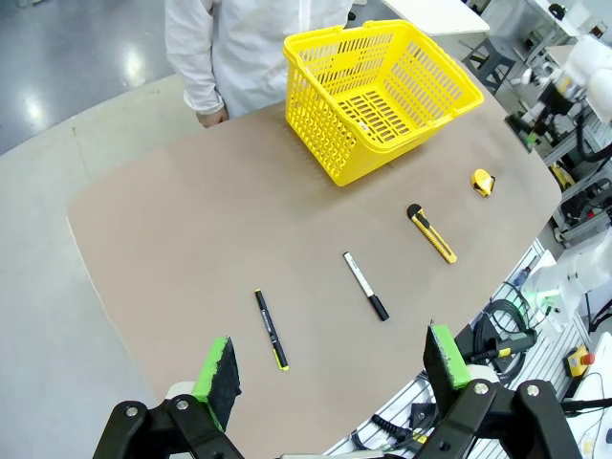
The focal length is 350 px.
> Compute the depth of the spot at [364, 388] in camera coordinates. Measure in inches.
20.8 inches
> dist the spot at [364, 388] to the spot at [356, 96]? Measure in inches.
24.4 inches
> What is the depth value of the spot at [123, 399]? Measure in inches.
42.7 inches
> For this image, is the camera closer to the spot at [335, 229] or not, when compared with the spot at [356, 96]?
yes
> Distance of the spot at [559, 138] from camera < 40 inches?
no
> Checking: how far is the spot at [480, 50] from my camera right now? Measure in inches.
107.1 inches
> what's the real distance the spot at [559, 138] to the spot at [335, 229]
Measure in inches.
120.0 inches
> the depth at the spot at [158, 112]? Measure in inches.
63.2 inches
